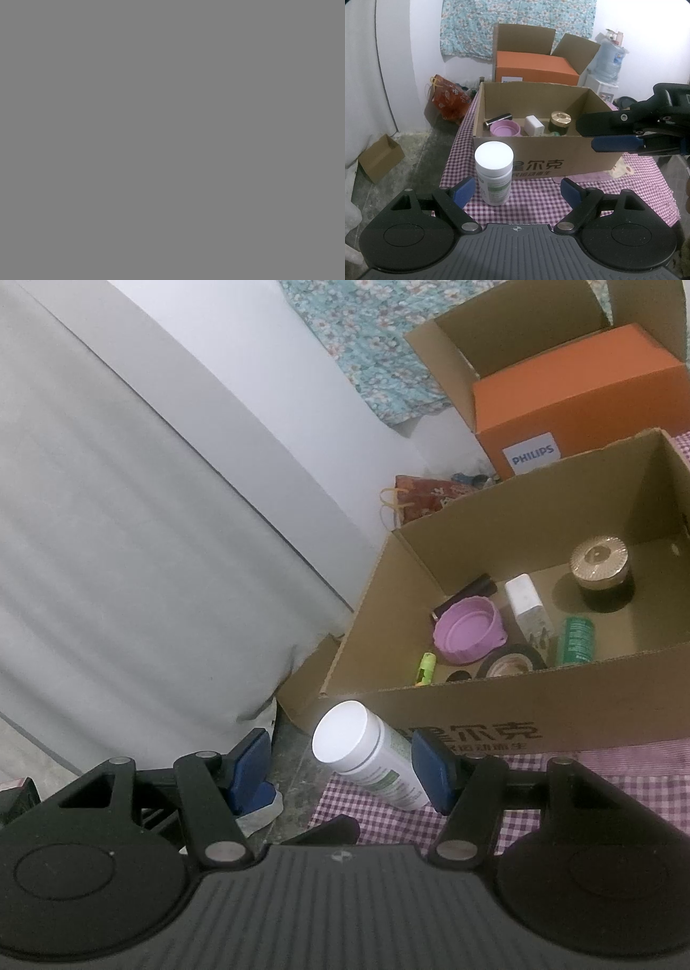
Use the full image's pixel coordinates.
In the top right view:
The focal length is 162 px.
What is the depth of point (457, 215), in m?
0.068
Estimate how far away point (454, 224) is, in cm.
6.1
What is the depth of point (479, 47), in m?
1.188
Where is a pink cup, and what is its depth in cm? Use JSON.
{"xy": [505, 128], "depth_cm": 39.4}
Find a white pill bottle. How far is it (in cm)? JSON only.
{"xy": [494, 173], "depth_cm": 19.3}
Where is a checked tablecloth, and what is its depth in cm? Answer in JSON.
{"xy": [539, 205], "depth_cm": 26.6}
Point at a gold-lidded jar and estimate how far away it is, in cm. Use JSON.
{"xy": [560, 124], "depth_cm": 39.0}
